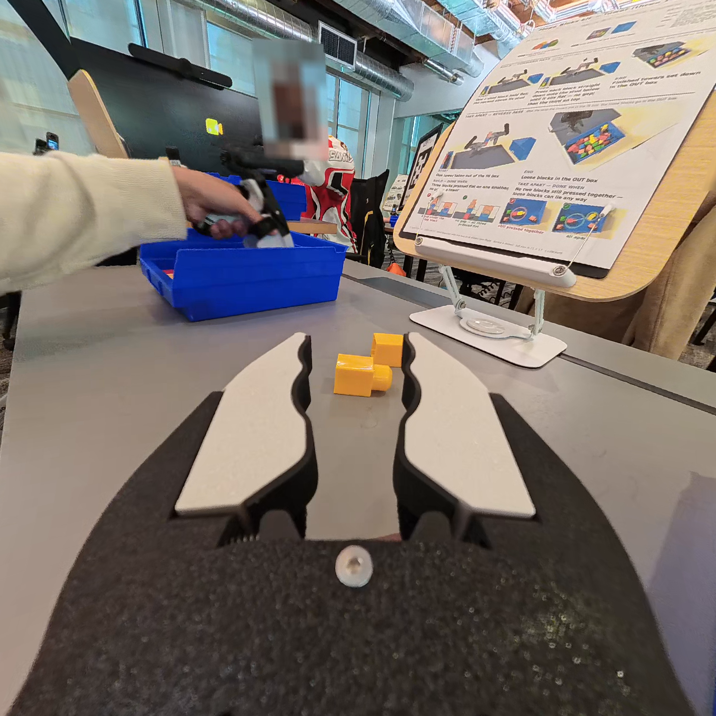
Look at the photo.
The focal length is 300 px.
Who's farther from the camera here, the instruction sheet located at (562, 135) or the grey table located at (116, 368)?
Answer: The instruction sheet is deeper.
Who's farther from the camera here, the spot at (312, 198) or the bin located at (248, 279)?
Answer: The spot at (312, 198) is deeper.
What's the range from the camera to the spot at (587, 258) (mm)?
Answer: Maybe 331 mm.
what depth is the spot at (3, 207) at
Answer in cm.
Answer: It's 29.4 cm away.
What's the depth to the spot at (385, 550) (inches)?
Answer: Roughly 2.0 in.
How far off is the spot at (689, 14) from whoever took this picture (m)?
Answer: Roughly 0.352 m.
